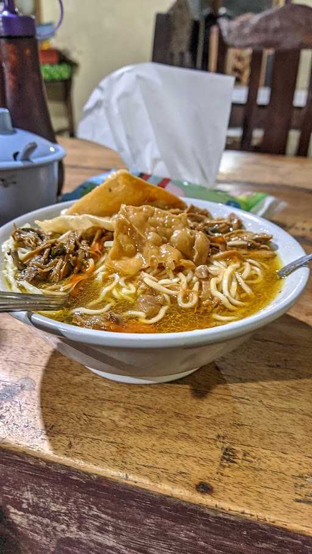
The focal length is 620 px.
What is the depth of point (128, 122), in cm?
66.5
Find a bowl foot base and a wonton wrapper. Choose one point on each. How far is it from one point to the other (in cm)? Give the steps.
Bowl foot base: pixel (143, 379), depth ≈ 35.7 cm
Wonton wrapper: pixel (124, 195), depth ≈ 43.6 cm
Gap in the image plane ≈ 11.8 cm
Depth gap = 43.6 - 35.7 = 7.9 cm
Total distance = √(gap in the image plane² + depth gap²) = √(11.8² + 7.9²) = 14.2 cm
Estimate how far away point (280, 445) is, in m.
0.326
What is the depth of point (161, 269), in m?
0.399
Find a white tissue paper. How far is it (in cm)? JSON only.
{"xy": [162, 119], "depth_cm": 66.1}
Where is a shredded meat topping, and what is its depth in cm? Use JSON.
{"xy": [55, 252], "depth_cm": 40.5}
